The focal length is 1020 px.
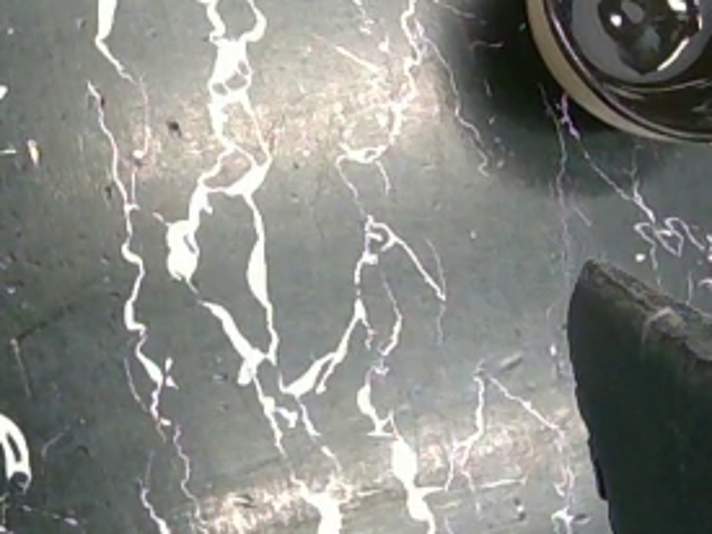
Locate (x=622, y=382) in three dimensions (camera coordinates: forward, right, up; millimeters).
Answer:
(132, 33, -14)

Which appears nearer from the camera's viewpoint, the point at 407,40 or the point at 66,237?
the point at 66,237

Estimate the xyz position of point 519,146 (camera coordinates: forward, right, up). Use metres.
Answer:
(0.392, 0.062, 0.047)

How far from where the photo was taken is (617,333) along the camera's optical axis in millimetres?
133

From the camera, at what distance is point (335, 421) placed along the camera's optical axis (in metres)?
0.373

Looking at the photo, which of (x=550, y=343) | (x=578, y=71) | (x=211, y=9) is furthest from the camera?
(x=550, y=343)

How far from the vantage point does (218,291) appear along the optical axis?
36.4cm

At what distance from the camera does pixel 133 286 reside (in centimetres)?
35.7

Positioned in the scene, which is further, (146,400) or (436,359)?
(436,359)

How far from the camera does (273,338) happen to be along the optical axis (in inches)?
14.51

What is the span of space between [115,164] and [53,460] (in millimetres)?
104

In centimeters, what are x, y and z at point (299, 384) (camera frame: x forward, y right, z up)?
(37.0, -2.1, -4.1)

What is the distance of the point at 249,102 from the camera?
0.368 meters

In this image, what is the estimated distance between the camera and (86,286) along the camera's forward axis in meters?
0.353

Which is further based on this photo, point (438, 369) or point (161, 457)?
point (438, 369)

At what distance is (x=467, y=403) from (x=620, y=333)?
0.841 ft

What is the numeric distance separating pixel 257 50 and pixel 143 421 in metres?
0.139

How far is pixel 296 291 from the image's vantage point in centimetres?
37.1

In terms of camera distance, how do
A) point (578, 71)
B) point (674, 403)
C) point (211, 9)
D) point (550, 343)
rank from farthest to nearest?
point (550, 343)
point (211, 9)
point (578, 71)
point (674, 403)

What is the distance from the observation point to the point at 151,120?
0.360 m

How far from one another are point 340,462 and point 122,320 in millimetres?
93

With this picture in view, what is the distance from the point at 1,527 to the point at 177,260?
0.107 m

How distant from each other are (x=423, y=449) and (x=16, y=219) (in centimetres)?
16.7
